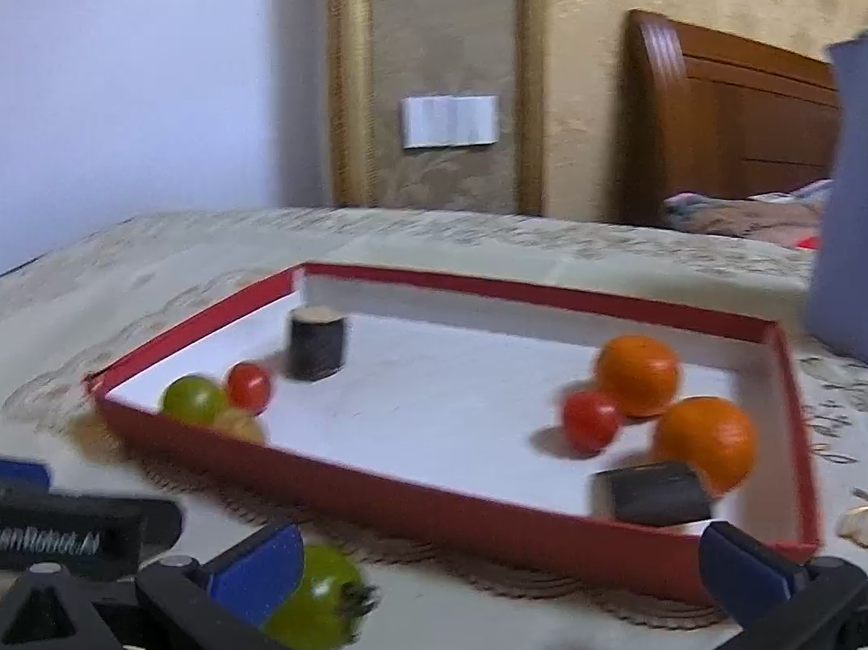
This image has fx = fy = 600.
If you moved each item into the custom-cut foam slot meant for the other, which would refuse to go in, the light switch or the red cherry tomato @ x=591, y=418?
A. the red cherry tomato B. the light switch
B
If the items were numbered upward starting from the bottom of the picture, which of the red cherry tomato @ x=591, y=418 or the light switch gets the larger number?
A. the red cherry tomato B. the light switch
B
Is it false or true that the light switch lies on the side of the red cherry tomato @ x=591, y=418 opposite the right?
A. true B. false
A
Seen from the camera, which direction should I sweep my arm to get from the green tomato @ x=192, y=397 over to the light switch: left or right?
A. right B. left
A
If a radar at the camera scanned the scene, which of the light switch or the red cherry tomato @ x=591, y=418 would give the longer echo delay?
A. the light switch B. the red cherry tomato
A
After rotating the image 180 degrees, would the light switch be shown higher than the green tomato @ x=192, y=397?
A. no B. yes
A
